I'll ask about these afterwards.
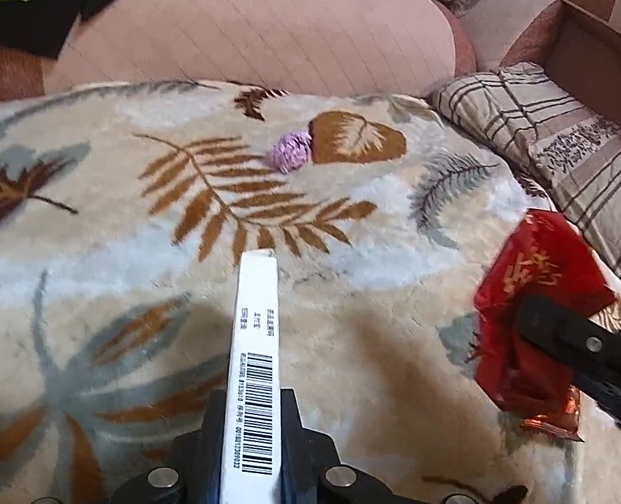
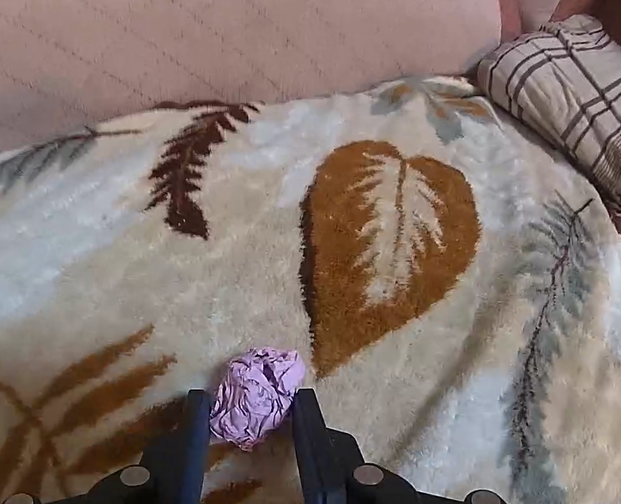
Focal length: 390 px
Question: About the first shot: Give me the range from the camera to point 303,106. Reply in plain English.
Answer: 42.5 cm from the camera.

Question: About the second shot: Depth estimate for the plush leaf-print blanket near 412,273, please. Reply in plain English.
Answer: Somewhere near 18.0 cm.

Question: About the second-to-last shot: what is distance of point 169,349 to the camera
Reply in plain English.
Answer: Its depth is about 15.3 cm.

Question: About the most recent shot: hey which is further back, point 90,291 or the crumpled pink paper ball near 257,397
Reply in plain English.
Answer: point 90,291

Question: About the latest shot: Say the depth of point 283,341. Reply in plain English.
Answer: Somewhere near 14.2 cm.

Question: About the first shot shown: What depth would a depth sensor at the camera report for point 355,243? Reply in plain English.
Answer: Its depth is about 25.0 cm.

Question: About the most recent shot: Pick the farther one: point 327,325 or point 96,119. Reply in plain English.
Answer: That would be point 96,119.

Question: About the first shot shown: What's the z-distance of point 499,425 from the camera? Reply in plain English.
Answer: Close to 18.0 cm.

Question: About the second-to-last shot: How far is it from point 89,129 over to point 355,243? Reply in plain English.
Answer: Around 22.7 cm, point to point.

